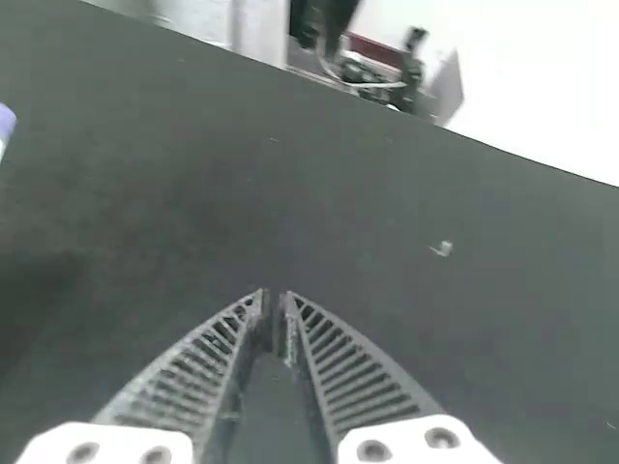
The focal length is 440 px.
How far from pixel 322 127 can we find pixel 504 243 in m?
0.201

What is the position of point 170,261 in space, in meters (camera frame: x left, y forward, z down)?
(0.098, 0.320, 0.024)

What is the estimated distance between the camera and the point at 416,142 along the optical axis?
1.450 feet

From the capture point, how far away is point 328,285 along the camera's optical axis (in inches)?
13.46

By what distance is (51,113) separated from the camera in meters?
0.352

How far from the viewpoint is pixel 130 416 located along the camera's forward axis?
83 mm

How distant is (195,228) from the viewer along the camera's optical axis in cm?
33.7

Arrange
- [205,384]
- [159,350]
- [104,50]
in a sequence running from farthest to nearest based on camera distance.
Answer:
[104,50]
[159,350]
[205,384]

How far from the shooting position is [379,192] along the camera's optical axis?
0.399 m

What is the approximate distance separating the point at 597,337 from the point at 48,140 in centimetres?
48.4

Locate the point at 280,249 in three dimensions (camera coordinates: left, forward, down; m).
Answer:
(0.019, 0.346, 0.017)

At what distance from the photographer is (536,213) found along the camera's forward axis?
1.434 ft

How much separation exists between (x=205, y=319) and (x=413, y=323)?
6.30 inches

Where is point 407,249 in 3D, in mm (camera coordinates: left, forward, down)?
(-88, 378, 19)

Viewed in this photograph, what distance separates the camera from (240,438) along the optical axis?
0.905 feet

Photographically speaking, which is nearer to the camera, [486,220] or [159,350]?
[159,350]

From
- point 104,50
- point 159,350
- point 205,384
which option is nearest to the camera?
point 205,384

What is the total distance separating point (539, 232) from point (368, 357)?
15.30 inches

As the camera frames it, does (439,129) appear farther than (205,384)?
Yes

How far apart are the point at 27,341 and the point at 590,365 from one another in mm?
424

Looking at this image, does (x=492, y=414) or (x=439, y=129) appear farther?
(x=439, y=129)

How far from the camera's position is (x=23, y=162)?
12.84 inches

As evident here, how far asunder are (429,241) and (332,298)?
0.364 ft
